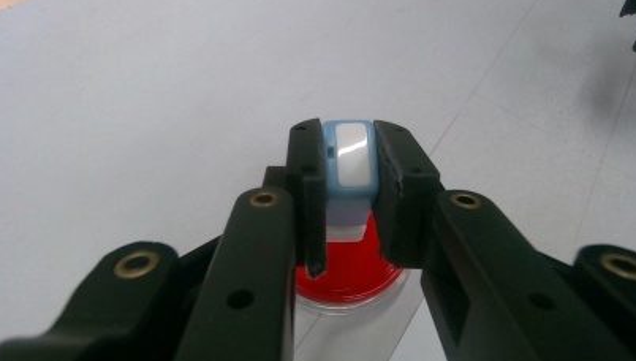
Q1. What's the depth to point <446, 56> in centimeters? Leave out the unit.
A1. 25.6

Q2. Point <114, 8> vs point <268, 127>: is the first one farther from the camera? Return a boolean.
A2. True

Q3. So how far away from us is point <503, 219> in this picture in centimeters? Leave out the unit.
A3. 7.2

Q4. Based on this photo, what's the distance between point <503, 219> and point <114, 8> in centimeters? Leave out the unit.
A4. 28.9

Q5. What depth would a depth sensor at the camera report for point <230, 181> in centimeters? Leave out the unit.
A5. 18.7

